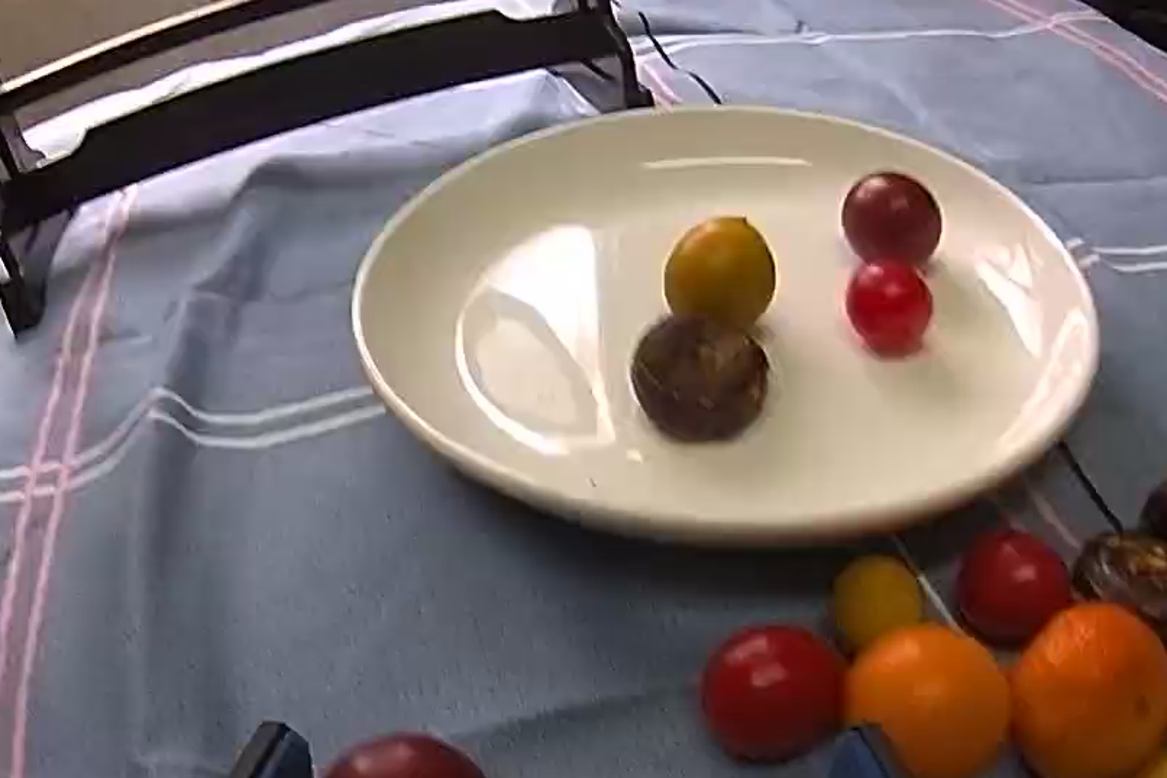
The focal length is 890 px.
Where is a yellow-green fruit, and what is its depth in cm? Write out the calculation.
Position in the image: (721, 268)
Opposite edges: (669, 257), (775, 280)
Size in pixels = √((775 - 669)² + (280 - 257)²) = 108 px
Real size ≈ 3.5 cm
Depth = focal length · real size / size in pixels = 890 · 3.5 / 108 = 28.8 cm
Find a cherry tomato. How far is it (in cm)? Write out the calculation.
Position in the image: (778, 681)
Opposite edges: (700, 692), (843, 692)
Size in pixels = 843 - 700 = 143 px
Real size ≈ 3.2 cm
Depth = focal length · real size / size in pixels = 890 · 3.2 / 143 = 19.9 cm
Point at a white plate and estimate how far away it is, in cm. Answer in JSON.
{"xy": [504, 302], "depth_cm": 32.4}
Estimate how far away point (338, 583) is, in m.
0.25
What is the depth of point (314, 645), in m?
0.23
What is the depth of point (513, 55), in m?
0.45
